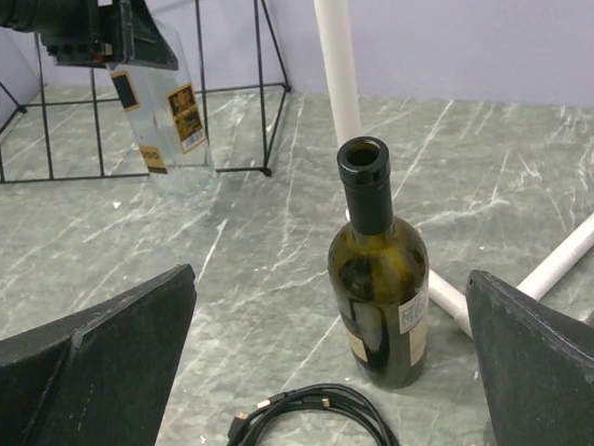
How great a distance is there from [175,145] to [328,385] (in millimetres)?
317

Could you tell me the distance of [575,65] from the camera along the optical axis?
0.60 m

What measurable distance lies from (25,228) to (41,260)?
80 millimetres

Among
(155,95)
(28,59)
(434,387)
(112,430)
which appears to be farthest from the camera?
(28,59)

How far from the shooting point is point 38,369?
80 millimetres

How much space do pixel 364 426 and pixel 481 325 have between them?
0.35 meters

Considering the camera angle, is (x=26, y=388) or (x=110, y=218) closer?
(x=26, y=388)

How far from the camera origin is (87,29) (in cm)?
42.8

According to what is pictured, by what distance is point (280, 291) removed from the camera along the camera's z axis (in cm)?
55.6

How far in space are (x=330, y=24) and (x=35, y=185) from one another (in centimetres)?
61.1

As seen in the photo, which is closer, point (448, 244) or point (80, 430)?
point (80, 430)

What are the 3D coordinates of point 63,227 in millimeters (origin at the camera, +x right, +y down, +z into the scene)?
(-330, 6, 700)

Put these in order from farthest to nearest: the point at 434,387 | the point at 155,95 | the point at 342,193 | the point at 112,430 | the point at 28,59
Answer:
the point at 28,59 → the point at 342,193 → the point at 155,95 → the point at 434,387 → the point at 112,430

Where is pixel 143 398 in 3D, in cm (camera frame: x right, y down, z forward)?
(-3.7, 4.3, 11.8)

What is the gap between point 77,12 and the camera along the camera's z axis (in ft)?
1.39

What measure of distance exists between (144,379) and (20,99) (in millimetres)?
978

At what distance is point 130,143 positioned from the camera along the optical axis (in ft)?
2.60

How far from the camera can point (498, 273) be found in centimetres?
50.8

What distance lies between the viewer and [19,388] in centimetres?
7.6

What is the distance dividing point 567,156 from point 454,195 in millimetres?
165

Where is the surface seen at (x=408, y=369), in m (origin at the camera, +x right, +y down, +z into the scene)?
(0.103, 0.134, 0.419)

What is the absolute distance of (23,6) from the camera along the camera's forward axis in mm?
387

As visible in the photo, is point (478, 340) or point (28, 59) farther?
point (28, 59)
